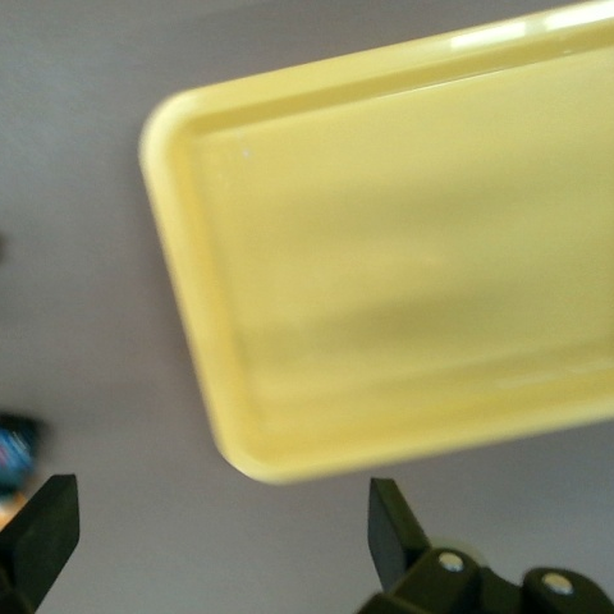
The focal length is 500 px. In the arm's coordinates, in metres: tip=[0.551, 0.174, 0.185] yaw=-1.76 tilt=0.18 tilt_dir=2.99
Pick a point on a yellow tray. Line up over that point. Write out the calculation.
Yellow tray: at (413, 230)
Where the gripper would land: (240, 316)
Gap right in the picture ≈ 0.115 m
Gap up in the picture ≈ 0.058 m
Picture right, in the arm's axes = (cos(yaw), sin(yaw)) = (cos(-1.76), sin(-1.76)) = (-0.188, -0.982)
Picture up, in the arm's axes = (-sin(yaw), cos(yaw)) = (0.982, -0.188)
Move = gap right × picture right + gap up × picture up = 0.115 × (-0.188, -0.982) + 0.058 × (0.982, -0.188) = (0.035, -0.124) m
New position = tip + move = (0.551, 0.174) + (0.035, -0.124) = (0.586, 0.050) m
Distance to move = √(0.035² + (-0.124)²) = 0.129 m
Lined up before the move (within 0.02 m)? 0.129 ≥ 0.02, so no
